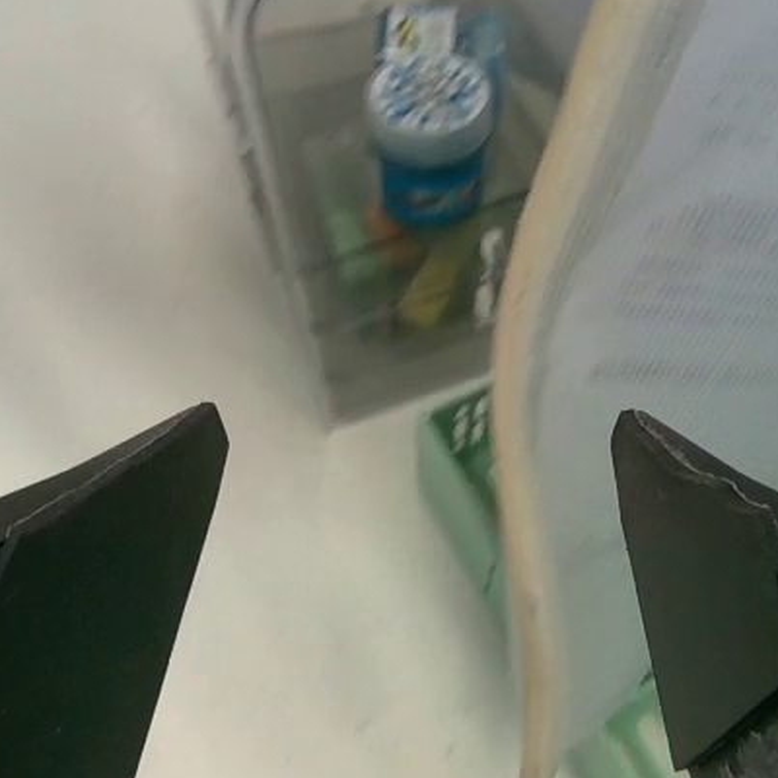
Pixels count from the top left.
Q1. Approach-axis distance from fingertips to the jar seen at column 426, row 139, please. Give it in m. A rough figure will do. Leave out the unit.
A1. 0.23

